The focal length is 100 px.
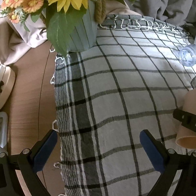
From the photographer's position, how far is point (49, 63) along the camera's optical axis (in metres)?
0.251

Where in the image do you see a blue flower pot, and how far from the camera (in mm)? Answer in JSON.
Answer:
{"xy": [78, 33], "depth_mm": 195}

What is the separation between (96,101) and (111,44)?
0.181 m

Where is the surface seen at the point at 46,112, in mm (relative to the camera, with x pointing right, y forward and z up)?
(-107, 189, -29)

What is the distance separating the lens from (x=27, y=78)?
240mm

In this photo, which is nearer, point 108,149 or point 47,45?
point 108,149

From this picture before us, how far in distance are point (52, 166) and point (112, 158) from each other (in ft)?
0.367

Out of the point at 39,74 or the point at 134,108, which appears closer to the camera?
the point at 134,108

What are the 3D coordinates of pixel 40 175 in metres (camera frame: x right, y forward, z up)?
(-0.116, 0.131, -0.155)

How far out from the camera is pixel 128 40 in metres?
0.265

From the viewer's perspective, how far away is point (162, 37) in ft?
0.906

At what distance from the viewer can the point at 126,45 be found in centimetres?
25.2

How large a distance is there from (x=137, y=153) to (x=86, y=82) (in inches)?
6.52

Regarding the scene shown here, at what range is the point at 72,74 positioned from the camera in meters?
0.217

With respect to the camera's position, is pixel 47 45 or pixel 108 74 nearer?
pixel 108 74

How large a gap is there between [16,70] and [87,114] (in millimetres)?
321

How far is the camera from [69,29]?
11.3 centimetres

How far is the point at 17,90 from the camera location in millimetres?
226

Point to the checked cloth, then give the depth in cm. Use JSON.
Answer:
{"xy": [116, 92], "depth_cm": 18.8}
